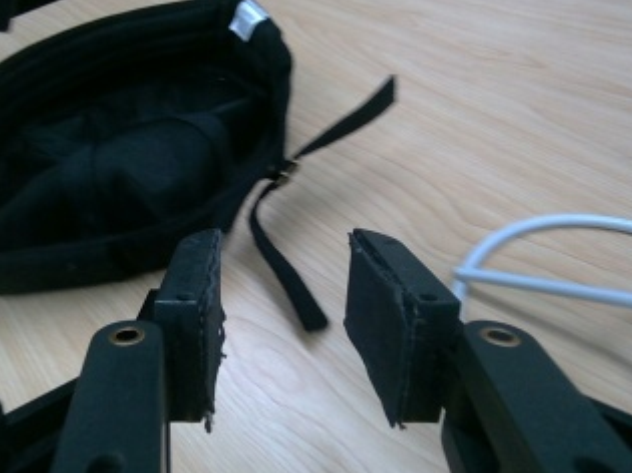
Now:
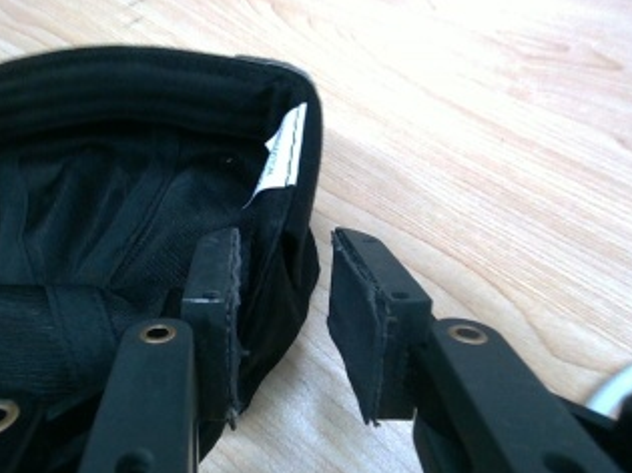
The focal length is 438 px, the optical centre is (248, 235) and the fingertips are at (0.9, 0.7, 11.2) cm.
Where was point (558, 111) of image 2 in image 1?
[495, 91]
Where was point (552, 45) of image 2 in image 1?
[498, 51]
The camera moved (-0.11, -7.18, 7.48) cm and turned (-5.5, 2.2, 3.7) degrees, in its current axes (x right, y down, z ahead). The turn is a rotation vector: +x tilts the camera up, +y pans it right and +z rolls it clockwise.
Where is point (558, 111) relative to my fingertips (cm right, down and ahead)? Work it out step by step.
Match in image 1: (495, 91)
Lens distortion: small
Without the rotation = (495, 91) rotated by (5.5, -2.2, -3.7) degrees = (471, 31)
Shift in x = 471 − 558 = -87 px
Pixels from centre = 471 − 248 = 223 px
Depth = (focal length × move right − pixels from centre × move ahead) / shift = (438 × (-0.11) − 223 × 7.48) / (-87) = (-48.18 − 1668.04) / (-87) = -1716.22 / (-87) = 19.7 cm
Right of the camera ≈ 14.1 cm
Down from the camera ≈ -5.7 cm
From the fingertips = (right, down, depth) − fingertips = (14.1, -5.7, 19.7) − (0.9, 0.7, 11.2) = (13.2, -6.4, 8.5) cm
Is that point where the fingertips would close? no
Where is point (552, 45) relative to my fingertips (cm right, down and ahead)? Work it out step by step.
Match in image 1: (498, 51)
Lens distortion: small
Without the rotation = (498, 51) rotated by (5.5, -2.2, -3.7) degrees = (474, -12)
Shift in x = 474 − 552 = -78 px
Pixels from centre = 474 − 248 = 226 px
Depth = (focal length × move right − pixels from centre × move ahead) / shift = (438 × (-0.11) − 226 × 7.48) / (-78) = (-48.18 − 1690.48) / (-78) = -1738.66 / (-78) = 22.3 cm
Right of the camera ≈ 15.7 cm
Down from the camera ≈ -9.9 cm
From the fingertips = (right, down, depth) − fingertips = (15.7, -9.9, 22.3) − (0.9, 0.7, 11.2) = (14.8, -10.6, 11.1) cm
Is that point where the fingertips would close? no
